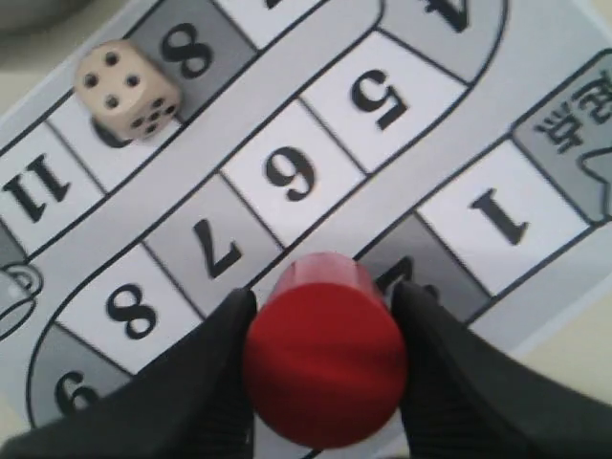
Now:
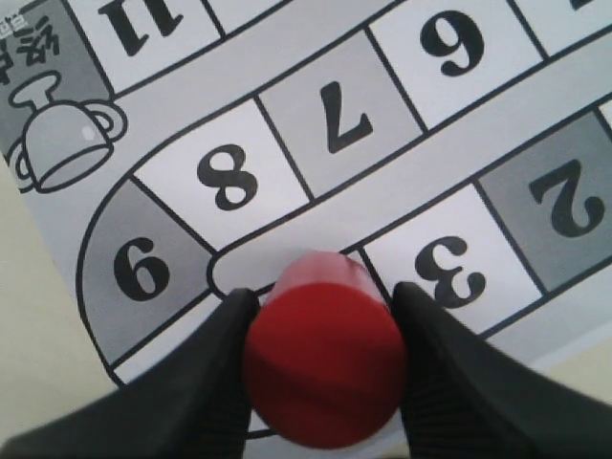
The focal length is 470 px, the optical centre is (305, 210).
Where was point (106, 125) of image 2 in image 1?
[26, 283]
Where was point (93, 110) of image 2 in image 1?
[13, 272]
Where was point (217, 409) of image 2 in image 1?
on the gripper
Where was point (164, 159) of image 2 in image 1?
[78, 304]
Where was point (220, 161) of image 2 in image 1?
[123, 298]
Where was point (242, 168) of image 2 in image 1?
[142, 302]
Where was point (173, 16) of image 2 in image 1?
[63, 184]
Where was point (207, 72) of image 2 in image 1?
[99, 226]
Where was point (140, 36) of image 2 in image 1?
[39, 205]
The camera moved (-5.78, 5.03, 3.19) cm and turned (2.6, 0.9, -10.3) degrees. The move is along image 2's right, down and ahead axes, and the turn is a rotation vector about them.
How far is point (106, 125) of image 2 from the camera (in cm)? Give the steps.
Same point in image 1: (26, 283)
Lens distortion: small
Corrected for the turn = (26, 283) rotated by (-2.6, -0.9, 10.3) degrees = (4, 253)
Parallax in y = 253 - 125 = 128 px
Pixels from centre = 253 - 210 = 43 px
Depth = (focal length * move down - pixels from centre * move ahead) / parallax = (470 * 5.03 - 43 * 3.19) / 128 = (2364.1 - 137.17) / 128 = 2226.93 / 128 = 17.4 cm
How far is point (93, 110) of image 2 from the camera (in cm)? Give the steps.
Same point in image 1: (13, 272)
Lens distortion: small
Corrected for the turn = (13, 272) rotated by (-2.6, -0.9, 10.3) degrees = (-7, 240)
Parallax in y = 240 - 110 = 130 px
Pixels from centre = 240 - 210 = 30 px
Depth = (focal length * move down - pixels from centre * move ahead) / parallax = (470 * 5.03 - 30 * 3.19) / 130 = (2364.1 - 95.7) / 130 = 2268.4 / 130 = 17.4 cm
